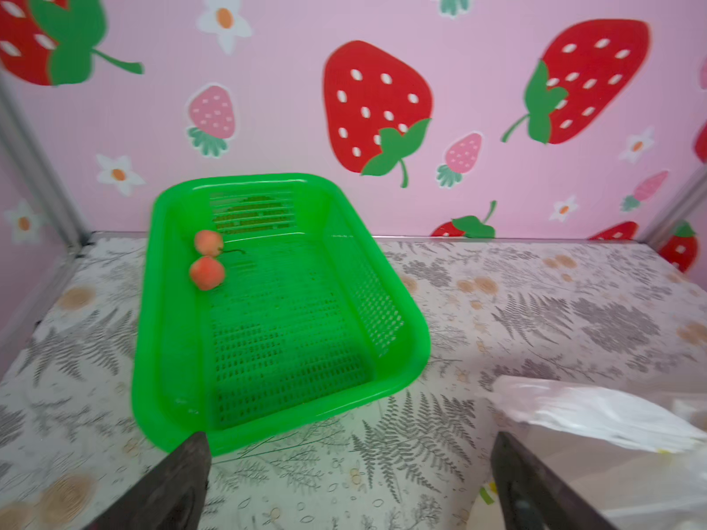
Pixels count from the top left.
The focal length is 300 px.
<question>How far is point 230,316 from me, looking through this camera? Roughly is fine.</question>
<answer>394mm.</answer>
<question>Is point 473,65 or is point 642,118 the farther one from the camera?</question>
<answer>Point 642,118.</answer>
<question>Range to point 568,102? Roughly is fine.</question>
<answer>504mm.</answer>
<question>Find the depth of point 32,226. Roughly is fine.</question>
<answer>430mm.</answer>
<question>Verify: point 535,359 has smaller depth from the camera than point 295,152. Return a boolean.</question>
<answer>True</answer>
<question>From point 295,152, how far is point 568,102? Roughly is fine.</question>
<answer>458mm.</answer>
